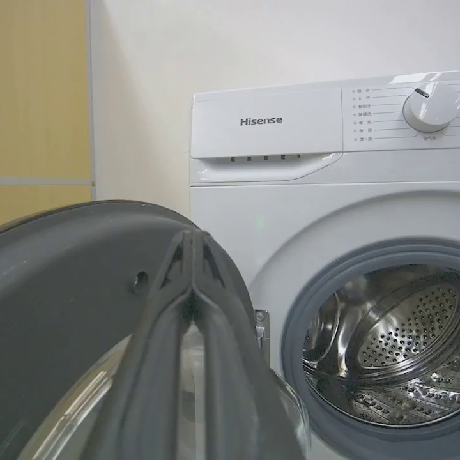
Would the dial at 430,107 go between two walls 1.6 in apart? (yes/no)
No.
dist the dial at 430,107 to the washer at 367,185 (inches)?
Just about 4.5 in.
